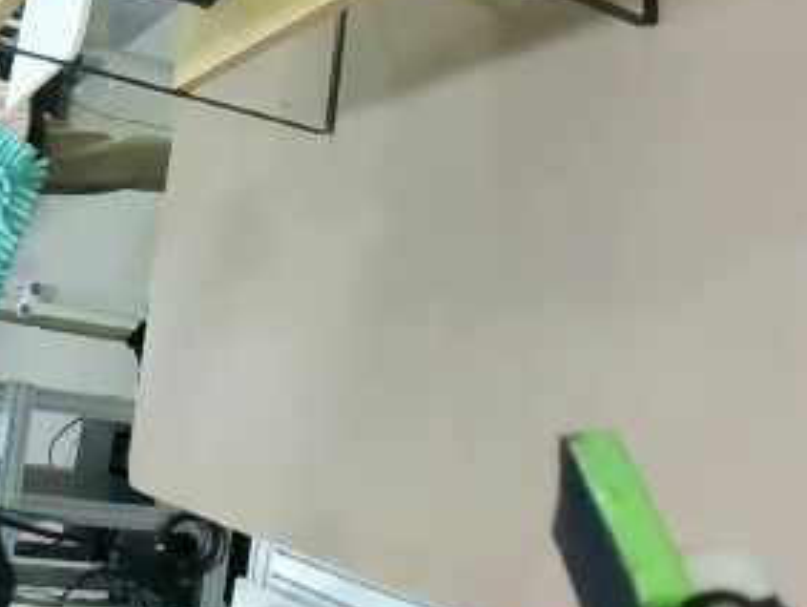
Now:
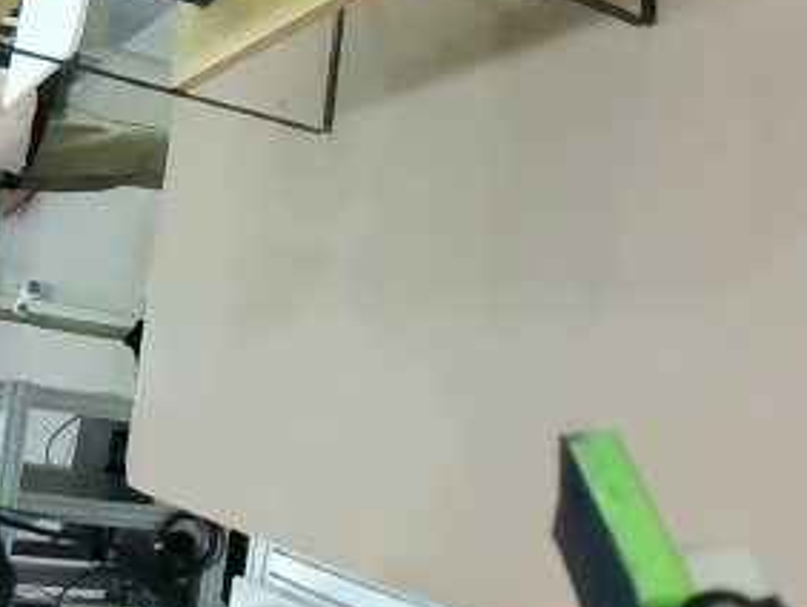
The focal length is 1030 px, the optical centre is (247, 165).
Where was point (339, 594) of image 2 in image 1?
[341, 594]
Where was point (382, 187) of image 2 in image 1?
[384, 188]
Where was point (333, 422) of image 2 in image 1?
[335, 423]
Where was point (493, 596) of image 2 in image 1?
[495, 597]
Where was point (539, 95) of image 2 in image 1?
[541, 96]
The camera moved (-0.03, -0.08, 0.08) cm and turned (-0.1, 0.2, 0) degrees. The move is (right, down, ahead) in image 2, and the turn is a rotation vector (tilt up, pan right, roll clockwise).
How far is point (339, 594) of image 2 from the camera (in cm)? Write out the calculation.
Match in image 1: (341, 594)
Lens distortion: too large to triangulate
Depth ≈ 100.2 cm
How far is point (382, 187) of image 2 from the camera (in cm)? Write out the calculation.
Match in image 1: (384, 188)
Lens distortion: small
Corrected for the turn = (384, 188) rotated by (0.1, -0.2, 0) degrees = (380, 186)
Disparity in x = 380 − 382 = -2 px, too small to triangulate
Depth ≈ 84.8 cm
